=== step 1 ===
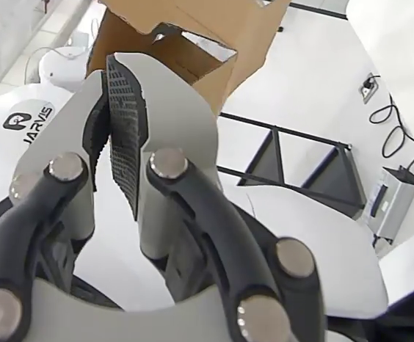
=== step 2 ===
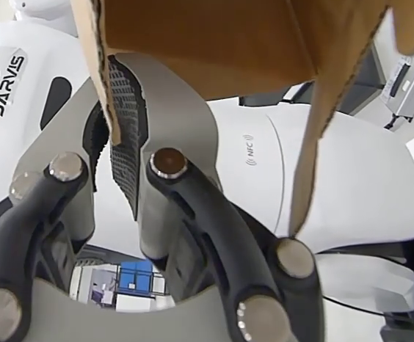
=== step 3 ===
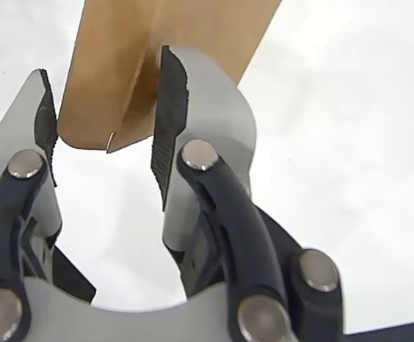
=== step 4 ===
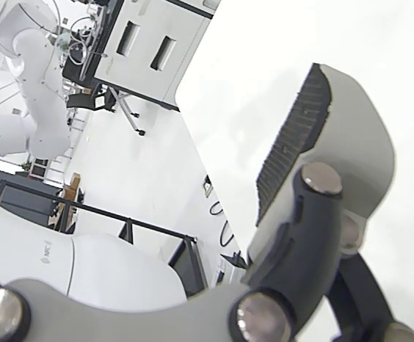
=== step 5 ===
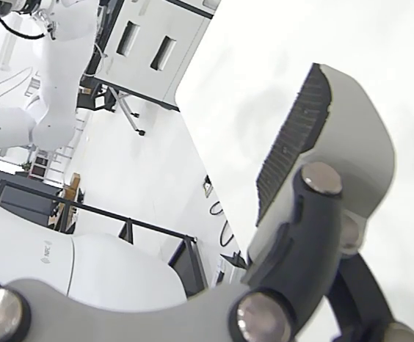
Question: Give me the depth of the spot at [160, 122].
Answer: 120.6 in

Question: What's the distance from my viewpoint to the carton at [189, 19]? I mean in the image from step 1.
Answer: 6.9 in

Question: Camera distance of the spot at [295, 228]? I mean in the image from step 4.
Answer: 3.2 in

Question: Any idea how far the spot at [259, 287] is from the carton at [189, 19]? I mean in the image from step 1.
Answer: 5.7 in

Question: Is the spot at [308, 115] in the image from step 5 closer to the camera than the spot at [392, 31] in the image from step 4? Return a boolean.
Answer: true

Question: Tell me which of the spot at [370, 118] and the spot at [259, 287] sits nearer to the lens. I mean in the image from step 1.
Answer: the spot at [259, 287]

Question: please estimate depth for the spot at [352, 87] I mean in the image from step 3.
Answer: 10.2 in

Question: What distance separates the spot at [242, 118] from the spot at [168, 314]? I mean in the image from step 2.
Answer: 15.4 in

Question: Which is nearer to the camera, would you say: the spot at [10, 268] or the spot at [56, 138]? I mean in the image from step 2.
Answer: the spot at [10, 268]

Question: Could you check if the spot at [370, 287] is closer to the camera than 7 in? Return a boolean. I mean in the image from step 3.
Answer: false

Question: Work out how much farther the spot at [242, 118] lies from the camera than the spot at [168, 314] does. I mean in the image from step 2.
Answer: 14.9 in

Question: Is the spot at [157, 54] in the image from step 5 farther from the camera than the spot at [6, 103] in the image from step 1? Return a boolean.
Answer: true

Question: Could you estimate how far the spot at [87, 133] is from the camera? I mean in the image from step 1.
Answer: 3.8 in

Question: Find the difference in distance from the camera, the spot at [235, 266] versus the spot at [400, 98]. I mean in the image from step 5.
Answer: 51.2 in

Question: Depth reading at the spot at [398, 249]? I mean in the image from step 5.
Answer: 13.7 in

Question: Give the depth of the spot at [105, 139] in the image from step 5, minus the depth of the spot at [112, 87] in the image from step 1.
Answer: 178.4 in

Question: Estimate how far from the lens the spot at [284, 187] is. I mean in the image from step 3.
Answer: 12.6 in

